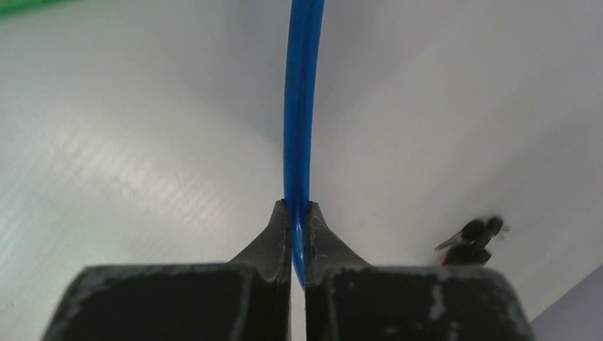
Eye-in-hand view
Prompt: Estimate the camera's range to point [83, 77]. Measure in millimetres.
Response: About 122 millimetres.

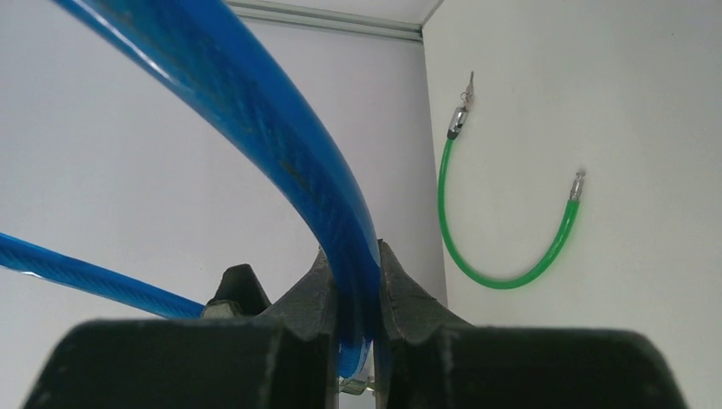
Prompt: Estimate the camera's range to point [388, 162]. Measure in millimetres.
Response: About 781 millimetres.

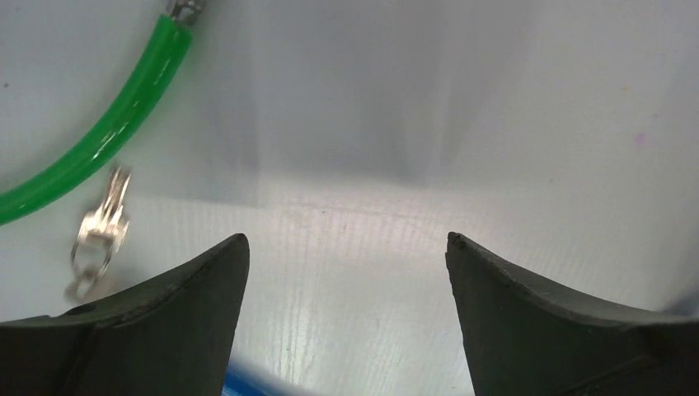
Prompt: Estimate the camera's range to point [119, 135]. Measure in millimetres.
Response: About 139 millimetres.

